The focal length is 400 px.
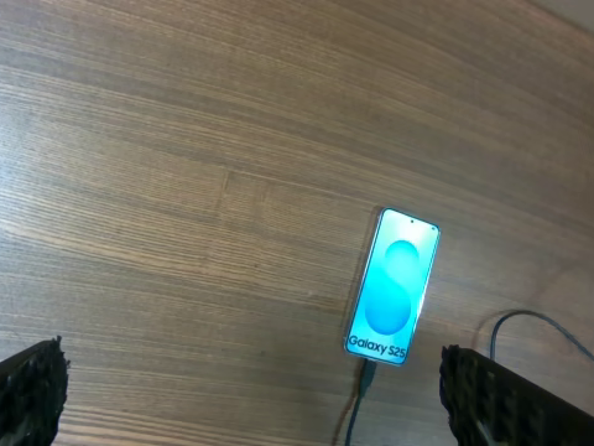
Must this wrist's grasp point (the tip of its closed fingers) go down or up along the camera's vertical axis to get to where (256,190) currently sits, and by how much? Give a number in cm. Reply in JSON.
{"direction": "up", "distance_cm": 6.4}

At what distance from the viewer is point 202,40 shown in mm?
351

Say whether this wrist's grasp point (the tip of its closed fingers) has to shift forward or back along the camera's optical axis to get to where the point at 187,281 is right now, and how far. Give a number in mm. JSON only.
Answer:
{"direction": "forward", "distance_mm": 248}

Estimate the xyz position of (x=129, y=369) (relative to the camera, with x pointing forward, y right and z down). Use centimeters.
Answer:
(32.4, -14.1, 12.3)

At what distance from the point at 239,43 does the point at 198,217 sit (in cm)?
16.3

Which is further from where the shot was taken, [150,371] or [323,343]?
[323,343]

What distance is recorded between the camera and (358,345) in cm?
39.2

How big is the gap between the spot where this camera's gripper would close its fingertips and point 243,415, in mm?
300

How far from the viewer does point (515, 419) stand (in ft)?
0.250

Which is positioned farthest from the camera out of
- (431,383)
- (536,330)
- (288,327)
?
(536,330)

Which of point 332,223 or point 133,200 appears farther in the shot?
point 332,223

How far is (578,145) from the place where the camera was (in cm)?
50.7

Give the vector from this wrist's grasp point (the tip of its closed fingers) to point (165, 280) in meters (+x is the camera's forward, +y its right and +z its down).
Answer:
(0.241, -0.104, 0.015)

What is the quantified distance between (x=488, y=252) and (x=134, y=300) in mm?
370

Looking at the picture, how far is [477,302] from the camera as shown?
45.0 cm

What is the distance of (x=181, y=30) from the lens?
345 mm

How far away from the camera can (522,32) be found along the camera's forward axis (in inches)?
18.87

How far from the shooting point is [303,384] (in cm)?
37.8

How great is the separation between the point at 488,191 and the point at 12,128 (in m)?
0.464

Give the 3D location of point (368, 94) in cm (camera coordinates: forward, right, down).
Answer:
(40.8, 7.0, -12.8)

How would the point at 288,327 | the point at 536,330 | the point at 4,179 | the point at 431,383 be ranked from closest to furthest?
the point at 4,179 → the point at 288,327 → the point at 431,383 → the point at 536,330

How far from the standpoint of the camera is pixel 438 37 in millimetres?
439

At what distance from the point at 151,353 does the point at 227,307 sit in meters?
0.074

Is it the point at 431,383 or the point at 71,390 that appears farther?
the point at 431,383

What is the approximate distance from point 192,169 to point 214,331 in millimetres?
144

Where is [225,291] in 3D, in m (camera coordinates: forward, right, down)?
(0.354, -0.064, 0.061)

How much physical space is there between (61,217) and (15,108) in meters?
0.093
